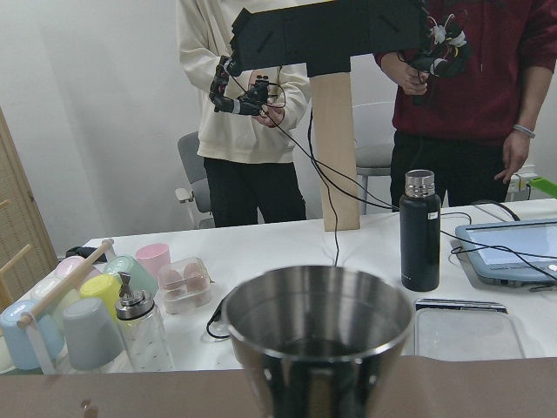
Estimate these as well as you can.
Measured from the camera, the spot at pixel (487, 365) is 44.7 cm away.
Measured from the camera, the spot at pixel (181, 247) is 110.4 cm away.
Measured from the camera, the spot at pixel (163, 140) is 233.5 cm away.
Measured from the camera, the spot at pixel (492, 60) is 117.8 cm away.
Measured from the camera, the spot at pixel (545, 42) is 114.1 cm away.
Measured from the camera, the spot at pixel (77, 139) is 234.8 cm away.
